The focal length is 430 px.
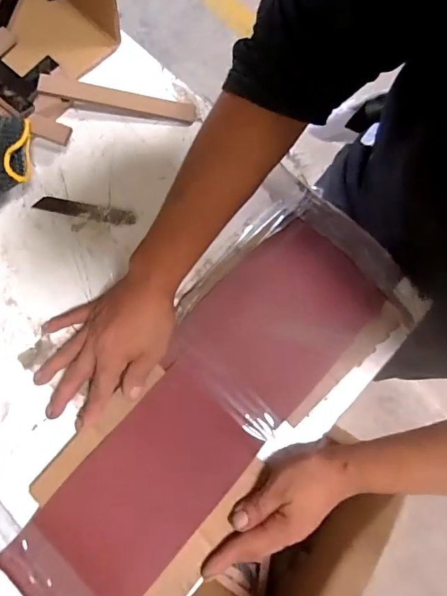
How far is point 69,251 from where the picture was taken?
0.441 meters

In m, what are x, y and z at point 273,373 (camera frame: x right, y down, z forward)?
(0.046, 0.068, 0.445)

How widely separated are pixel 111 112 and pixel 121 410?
0.326 meters

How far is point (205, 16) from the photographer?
58.91 inches

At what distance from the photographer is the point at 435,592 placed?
1.254 meters

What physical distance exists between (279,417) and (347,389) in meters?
0.074

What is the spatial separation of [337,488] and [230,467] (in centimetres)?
9.4

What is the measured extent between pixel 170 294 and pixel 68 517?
0.725 ft

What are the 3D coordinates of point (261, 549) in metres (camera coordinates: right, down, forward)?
(0.030, 0.211, 0.410)

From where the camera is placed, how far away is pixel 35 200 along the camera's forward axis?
0.451 meters

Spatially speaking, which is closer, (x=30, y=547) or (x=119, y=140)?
(x=30, y=547)

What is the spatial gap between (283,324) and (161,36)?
56.25 inches

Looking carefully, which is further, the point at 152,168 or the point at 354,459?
the point at 152,168

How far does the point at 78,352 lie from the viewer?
414 mm

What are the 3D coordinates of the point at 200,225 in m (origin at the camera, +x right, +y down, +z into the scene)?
(-0.021, -0.063, 0.349)

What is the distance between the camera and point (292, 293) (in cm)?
45.2

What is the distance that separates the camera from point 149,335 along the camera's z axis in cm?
38.8

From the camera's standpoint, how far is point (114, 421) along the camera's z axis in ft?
1.374

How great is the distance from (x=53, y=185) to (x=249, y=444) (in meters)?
0.336

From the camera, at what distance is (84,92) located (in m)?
0.438
